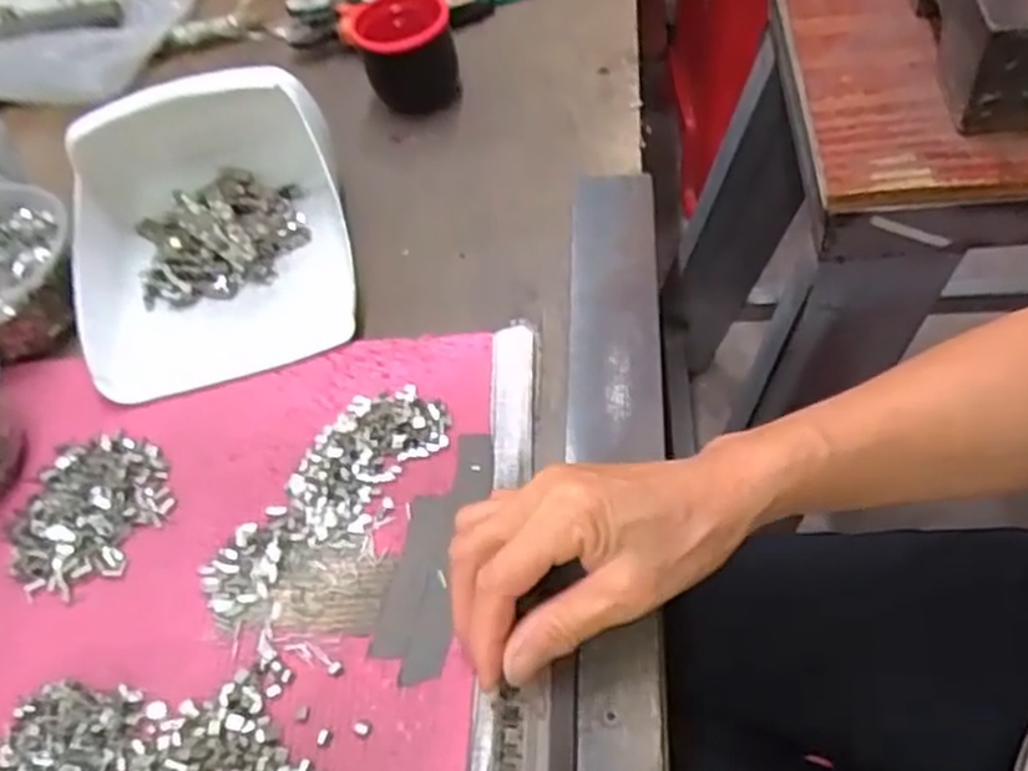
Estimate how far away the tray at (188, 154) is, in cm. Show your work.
Edges: (212, 71), (209, 386)
Physical span ≈ 18.1 cm
Span in pixels = √((212 - 209)² + (386 - 71)²) = 315 px
Focal length ≈ 870 px
Depth = focal length · physical span / span in pixels = 870 · 18.1 / 315 = 50.0 cm
